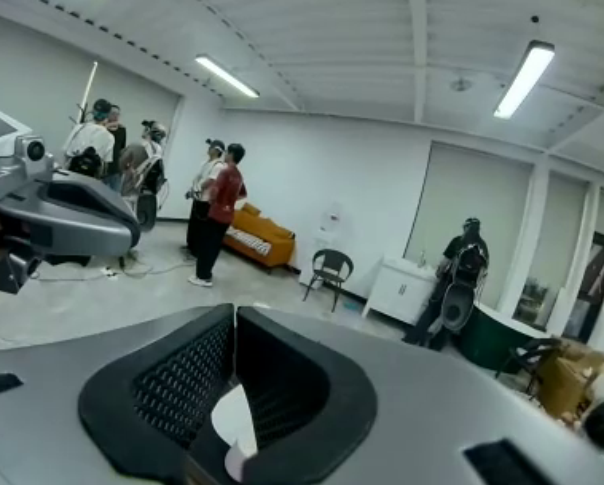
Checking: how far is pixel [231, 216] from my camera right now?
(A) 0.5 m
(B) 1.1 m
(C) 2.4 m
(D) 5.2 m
(C)
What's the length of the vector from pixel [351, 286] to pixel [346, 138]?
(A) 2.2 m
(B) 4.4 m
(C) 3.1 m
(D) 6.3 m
(A)
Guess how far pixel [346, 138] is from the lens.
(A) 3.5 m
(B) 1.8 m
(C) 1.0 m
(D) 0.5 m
(A)
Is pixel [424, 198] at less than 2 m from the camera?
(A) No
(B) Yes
(A)
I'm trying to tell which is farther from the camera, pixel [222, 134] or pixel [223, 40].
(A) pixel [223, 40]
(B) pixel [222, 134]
(B)
